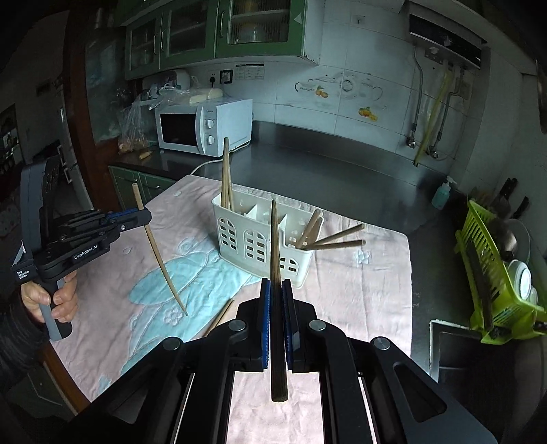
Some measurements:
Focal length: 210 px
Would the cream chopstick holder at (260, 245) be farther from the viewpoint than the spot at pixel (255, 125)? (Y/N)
N.
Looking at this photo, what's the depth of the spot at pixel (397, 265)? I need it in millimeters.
Looks like 467 millimeters.
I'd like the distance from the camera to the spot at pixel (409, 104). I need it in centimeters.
I'd estimate 70.1 centimeters.
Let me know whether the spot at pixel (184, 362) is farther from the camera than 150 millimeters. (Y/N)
N.
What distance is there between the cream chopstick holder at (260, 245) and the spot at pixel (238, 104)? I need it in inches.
approx 31.2 inches
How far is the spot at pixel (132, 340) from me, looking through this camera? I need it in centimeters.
It's about 28.9 centimeters away.
